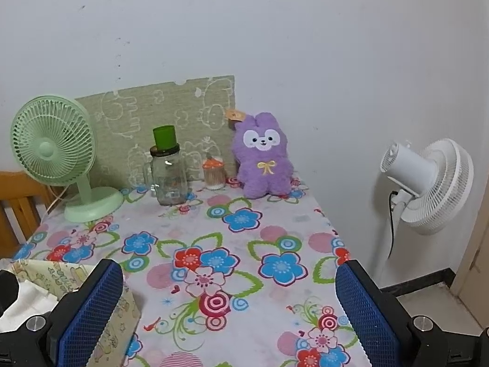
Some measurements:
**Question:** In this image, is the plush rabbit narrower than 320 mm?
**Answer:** Yes.

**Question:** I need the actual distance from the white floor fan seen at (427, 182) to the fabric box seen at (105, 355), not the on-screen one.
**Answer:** Roughly 808 mm.

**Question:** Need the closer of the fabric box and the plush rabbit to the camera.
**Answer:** The fabric box.

